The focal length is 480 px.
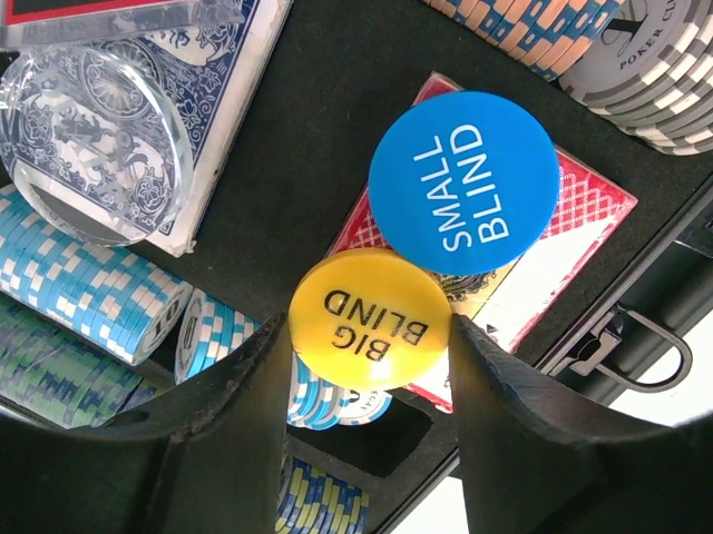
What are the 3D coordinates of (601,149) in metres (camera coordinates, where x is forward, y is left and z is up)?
(0.127, -0.067, 0.032)

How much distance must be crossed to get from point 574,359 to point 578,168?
0.068 m

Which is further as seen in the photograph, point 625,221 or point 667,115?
point 625,221

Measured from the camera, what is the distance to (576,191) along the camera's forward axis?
0.127 meters

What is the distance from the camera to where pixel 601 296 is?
5.69 inches

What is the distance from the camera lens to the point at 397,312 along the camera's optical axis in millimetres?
142

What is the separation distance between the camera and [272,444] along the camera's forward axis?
10.7 centimetres

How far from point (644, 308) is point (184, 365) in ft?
0.567

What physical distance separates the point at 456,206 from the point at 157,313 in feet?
0.351

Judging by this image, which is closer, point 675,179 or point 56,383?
point 675,179

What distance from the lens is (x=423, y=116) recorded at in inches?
4.68

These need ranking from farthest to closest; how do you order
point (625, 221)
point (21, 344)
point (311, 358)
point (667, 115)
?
point (21, 344), point (311, 358), point (625, 221), point (667, 115)

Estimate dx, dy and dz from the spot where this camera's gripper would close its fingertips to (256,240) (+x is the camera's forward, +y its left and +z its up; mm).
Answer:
(9, 37, 27)

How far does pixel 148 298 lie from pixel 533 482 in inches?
5.50

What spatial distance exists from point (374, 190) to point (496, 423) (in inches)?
2.73

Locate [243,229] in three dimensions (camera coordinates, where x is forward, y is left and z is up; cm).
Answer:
(15.8, 3.7, 1.2)

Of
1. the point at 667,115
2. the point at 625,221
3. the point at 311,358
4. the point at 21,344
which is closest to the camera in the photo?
the point at 667,115

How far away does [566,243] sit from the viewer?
0.133m

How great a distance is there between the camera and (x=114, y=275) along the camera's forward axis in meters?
0.164

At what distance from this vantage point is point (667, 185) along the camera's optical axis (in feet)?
0.419

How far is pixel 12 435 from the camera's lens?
0.122 ft

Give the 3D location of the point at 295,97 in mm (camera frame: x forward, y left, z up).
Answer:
(137, 17, 48)

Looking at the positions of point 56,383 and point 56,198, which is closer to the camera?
point 56,198

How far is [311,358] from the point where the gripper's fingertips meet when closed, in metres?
0.024

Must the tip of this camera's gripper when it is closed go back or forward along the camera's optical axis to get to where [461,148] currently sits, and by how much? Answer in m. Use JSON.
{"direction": "back", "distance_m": 0.029}

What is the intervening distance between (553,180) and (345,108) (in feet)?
0.196

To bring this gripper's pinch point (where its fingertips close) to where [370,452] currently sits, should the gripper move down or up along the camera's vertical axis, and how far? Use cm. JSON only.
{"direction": "down", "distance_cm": 5.9}
